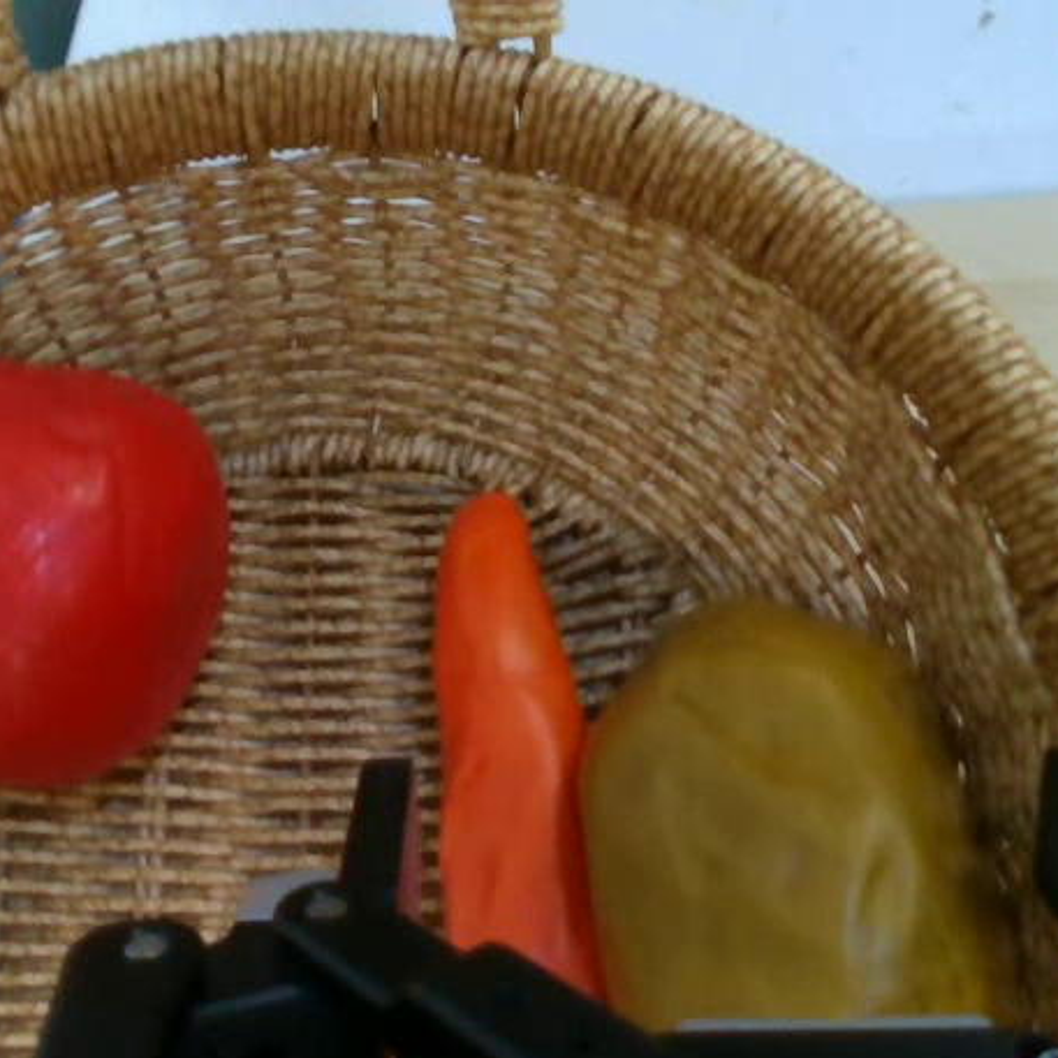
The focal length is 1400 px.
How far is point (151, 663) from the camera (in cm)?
23.7
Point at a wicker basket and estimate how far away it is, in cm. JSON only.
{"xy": [429, 272], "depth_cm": 27.5}
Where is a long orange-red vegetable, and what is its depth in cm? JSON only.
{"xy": [512, 718], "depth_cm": 24.2}
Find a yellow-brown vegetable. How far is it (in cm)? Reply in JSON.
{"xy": [748, 730], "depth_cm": 20.1}
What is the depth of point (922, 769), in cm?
20.4
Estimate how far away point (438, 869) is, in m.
0.255
